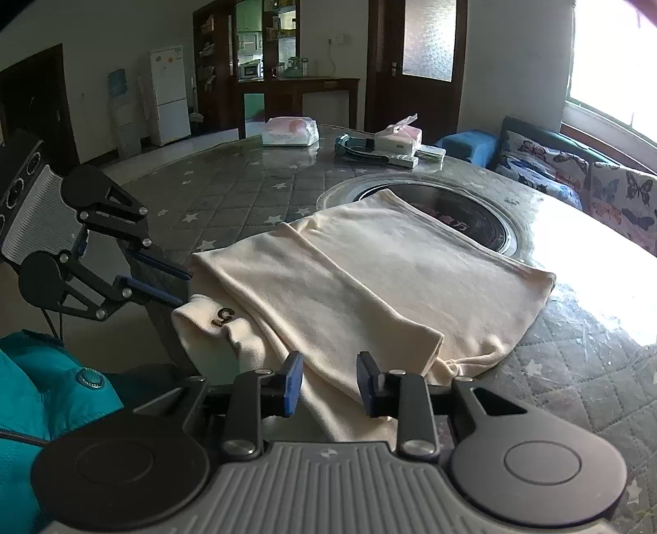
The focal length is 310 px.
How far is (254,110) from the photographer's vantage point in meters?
3.427

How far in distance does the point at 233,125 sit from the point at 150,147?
1298 millimetres

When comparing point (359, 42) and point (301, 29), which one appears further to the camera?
point (301, 29)

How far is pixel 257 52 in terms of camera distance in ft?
12.036

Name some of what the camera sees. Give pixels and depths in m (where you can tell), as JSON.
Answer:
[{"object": "cream shirt", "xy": [370, 279]}, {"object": "counter", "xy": [230, 193], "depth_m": 0.477}]

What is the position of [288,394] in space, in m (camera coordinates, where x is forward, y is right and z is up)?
(0.091, -0.013, -0.034)

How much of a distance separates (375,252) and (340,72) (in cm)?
279.7

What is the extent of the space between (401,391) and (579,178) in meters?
2.139

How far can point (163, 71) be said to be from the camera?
2.908 m

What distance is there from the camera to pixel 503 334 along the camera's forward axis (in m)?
0.249

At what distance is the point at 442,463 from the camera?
0.168 ft

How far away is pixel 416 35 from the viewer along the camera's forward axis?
6.492 feet

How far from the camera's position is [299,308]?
0.256 m

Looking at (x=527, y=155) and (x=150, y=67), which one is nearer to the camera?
(x=527, y=155)

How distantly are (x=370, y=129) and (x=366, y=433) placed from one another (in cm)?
290.2

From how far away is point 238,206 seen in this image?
440mm

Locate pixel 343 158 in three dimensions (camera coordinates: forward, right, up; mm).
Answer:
(623, 32, 273)

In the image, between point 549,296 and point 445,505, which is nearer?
point 445,505
